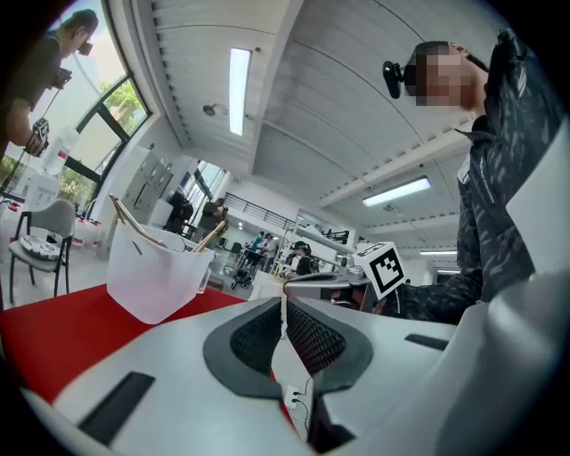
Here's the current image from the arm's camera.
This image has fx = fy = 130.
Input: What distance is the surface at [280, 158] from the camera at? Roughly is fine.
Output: 2.5 metres
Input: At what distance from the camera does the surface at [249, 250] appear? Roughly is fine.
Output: 4.2 metres
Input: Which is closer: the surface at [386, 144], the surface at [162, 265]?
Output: the surface at [162, 265]
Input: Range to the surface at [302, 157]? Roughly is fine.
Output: 2.3 metres
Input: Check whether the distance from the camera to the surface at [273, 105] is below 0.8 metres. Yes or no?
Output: no
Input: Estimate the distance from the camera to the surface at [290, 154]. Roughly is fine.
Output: 2.4 metres
